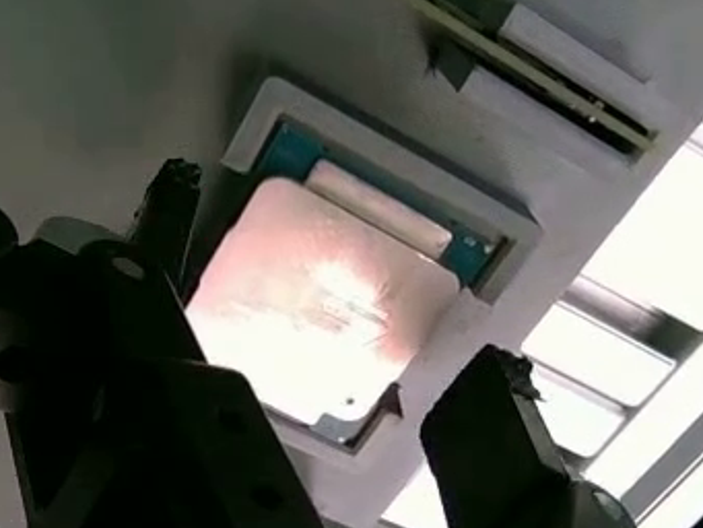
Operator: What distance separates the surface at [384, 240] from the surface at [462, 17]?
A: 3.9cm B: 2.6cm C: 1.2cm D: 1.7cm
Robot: A
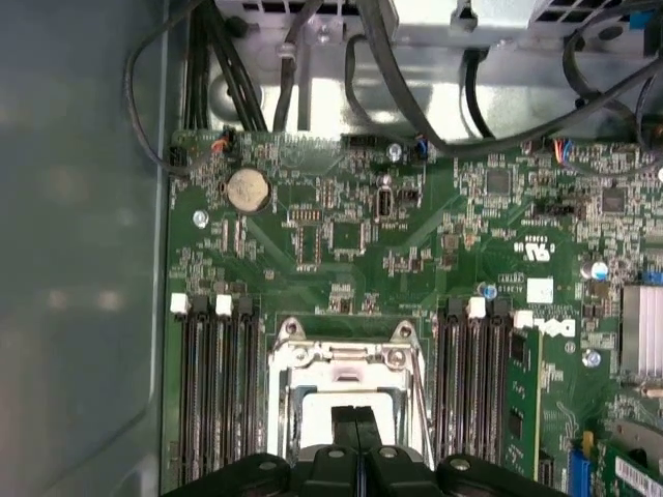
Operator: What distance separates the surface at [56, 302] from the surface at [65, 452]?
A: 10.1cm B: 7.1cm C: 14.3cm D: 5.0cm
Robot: D
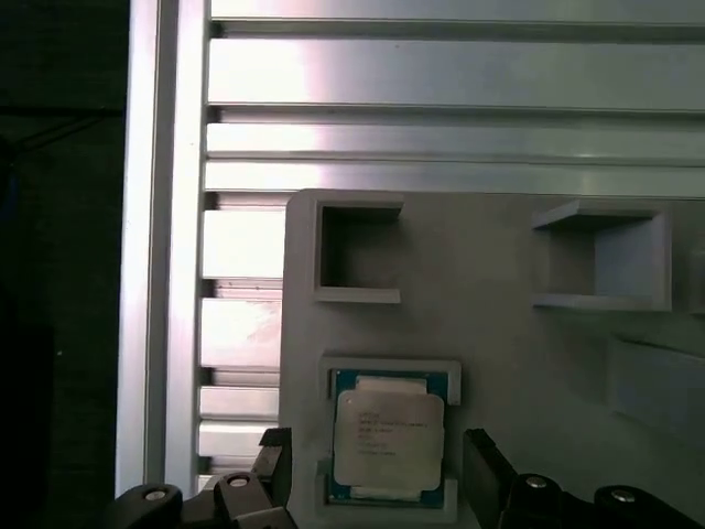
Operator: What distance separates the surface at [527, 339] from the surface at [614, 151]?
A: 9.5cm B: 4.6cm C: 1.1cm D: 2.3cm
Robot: A
